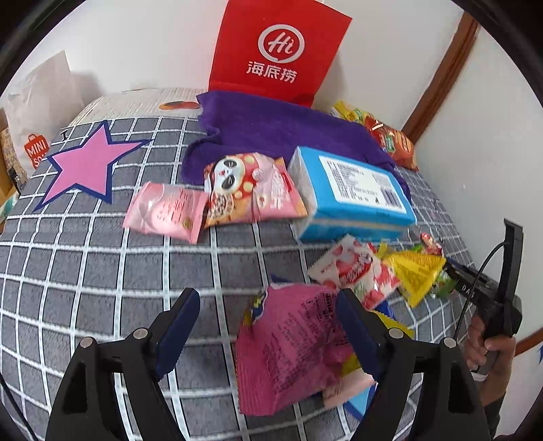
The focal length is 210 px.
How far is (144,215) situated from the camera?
161 mm

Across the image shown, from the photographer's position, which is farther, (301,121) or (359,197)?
(301,121)

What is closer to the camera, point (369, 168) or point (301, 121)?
point (369, 168)

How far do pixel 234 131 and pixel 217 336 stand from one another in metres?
0.280

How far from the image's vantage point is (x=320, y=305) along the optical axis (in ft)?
0.363

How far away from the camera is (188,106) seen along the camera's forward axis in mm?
320

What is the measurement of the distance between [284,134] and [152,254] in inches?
11.22

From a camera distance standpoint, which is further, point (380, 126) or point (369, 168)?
point (380, 126)

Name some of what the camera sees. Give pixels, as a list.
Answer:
- pink packet (292, 346)

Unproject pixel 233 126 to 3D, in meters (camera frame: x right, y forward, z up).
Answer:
(-0.054, 0.297, 0.173)

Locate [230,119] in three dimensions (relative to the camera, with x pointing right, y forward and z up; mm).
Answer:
(-62, 303, 193)

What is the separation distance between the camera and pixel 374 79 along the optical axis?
429mm

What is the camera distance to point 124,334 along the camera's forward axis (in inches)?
4.54

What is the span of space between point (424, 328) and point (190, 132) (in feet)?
1.375

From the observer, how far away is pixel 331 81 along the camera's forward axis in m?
0.437

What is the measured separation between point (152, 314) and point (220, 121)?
278 millimetres

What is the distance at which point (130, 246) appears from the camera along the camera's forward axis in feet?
0.512

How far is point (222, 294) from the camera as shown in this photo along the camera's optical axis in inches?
6.24
